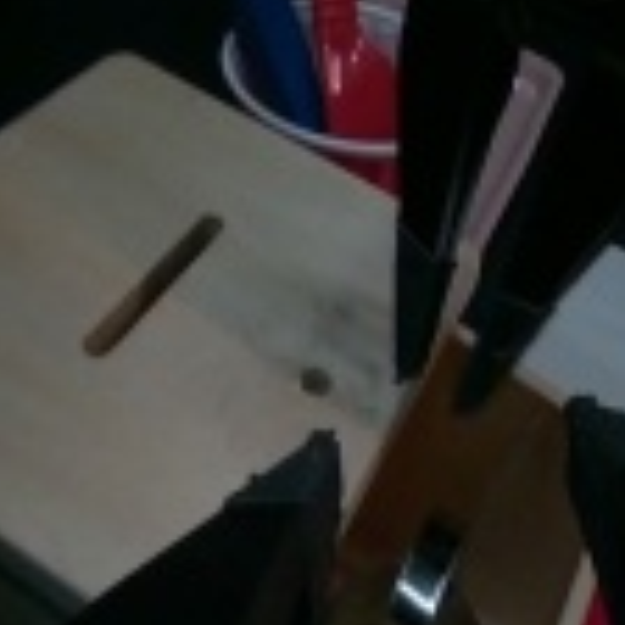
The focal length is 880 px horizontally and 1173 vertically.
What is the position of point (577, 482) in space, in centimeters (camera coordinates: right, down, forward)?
(4.3, 2.1, 13.6)

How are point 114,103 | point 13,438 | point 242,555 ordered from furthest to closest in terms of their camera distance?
point 114,103, point 13,438, point 242,555

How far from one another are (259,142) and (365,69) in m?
0.085

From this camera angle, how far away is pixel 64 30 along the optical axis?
53.8 cm

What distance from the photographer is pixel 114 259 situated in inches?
9.97

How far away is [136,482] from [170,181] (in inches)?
3.51

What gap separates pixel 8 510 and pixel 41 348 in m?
0.038

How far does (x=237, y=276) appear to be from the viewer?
256 mm

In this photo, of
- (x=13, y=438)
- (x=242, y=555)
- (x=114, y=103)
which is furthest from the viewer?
(x=114, y=103)

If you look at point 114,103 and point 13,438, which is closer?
point 13,438

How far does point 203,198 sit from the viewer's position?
274 millimetres

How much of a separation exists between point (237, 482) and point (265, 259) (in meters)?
0.064

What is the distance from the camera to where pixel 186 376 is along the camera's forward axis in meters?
0.232

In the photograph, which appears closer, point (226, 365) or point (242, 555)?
point (242, 555)

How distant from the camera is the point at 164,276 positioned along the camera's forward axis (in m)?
0.252

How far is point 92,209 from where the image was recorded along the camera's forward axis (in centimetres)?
26.4

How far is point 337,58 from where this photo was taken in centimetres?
35.8

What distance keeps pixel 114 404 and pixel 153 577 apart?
0.128m

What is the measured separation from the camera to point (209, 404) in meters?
0.228

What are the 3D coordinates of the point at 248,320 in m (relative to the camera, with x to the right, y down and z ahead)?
(-0.017, 0.002, 0.246)

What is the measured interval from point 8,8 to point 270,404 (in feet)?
1.265

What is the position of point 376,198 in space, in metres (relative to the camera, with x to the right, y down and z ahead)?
(0.021, -0.028, 0.287)
